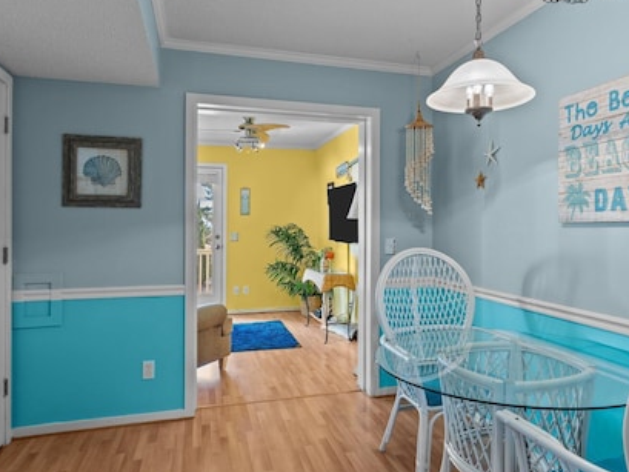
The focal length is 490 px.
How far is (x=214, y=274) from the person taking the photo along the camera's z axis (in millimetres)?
6887

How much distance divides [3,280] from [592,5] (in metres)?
3.34

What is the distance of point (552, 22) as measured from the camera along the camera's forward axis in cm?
234

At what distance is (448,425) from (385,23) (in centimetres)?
221

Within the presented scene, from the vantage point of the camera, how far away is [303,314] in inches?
265

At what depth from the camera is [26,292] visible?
9.70 feet

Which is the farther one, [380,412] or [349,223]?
[349,223]

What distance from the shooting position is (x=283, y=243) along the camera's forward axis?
668cm

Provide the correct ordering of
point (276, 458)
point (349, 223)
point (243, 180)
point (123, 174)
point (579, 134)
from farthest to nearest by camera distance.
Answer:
point (243, 180), point (349, 223), point (123, 174), point (276, 458), point (579, 134)

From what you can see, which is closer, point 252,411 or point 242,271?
point 252,411

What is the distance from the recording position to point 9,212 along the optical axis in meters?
2.88

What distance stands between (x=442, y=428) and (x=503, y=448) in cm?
158

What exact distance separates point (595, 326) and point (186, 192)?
7.96 ft

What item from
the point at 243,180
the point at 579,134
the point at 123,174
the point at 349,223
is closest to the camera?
the point at 579,134

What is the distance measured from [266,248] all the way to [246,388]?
3.44m

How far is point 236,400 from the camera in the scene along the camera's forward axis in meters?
3.45

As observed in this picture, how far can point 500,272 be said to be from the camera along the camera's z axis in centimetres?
278

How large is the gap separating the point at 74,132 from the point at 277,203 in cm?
410

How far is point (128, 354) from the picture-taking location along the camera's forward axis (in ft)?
10.2

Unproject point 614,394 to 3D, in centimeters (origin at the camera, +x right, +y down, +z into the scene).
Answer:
(91, 48, 141)

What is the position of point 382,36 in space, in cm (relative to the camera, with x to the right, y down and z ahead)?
(43, -124, 299)

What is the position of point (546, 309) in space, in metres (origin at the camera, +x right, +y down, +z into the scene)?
(1.19, 0.38, 2.40)

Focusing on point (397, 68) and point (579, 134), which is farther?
point (397, 68)
